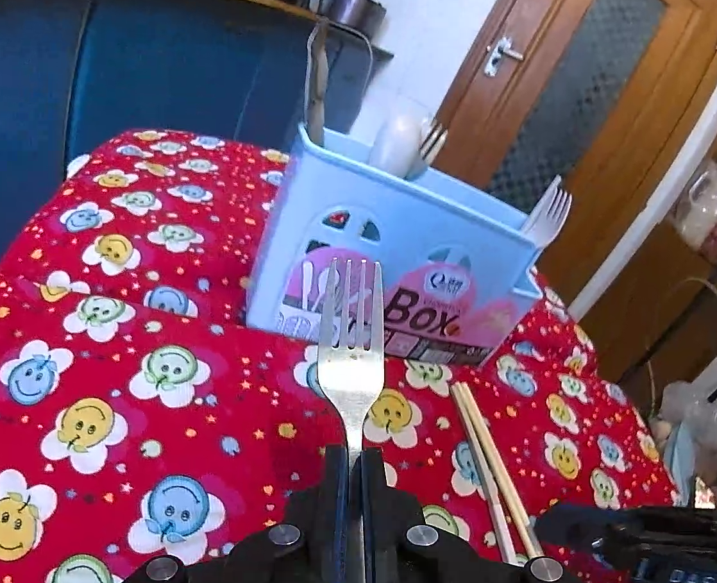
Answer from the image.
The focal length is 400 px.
How far apart are the surface at (531,360) and the surface at (558,421) in real space, point to point in centimeters? Answer: Roughly 8.8cm
How far apart are the surface at (459,386) and the surface at (639,291) in real space, point to point in centimeters? Answer: Roughly 130.6cm
How far apart are the surface at (412,433) and the surface at (292,412) in real space, point to point in centimeters? Answer: Roughly 6.9cm
Say whether the surface at (531,360) is located less than 19cm from the camera that shot this. Answer yes or no. Answer: No
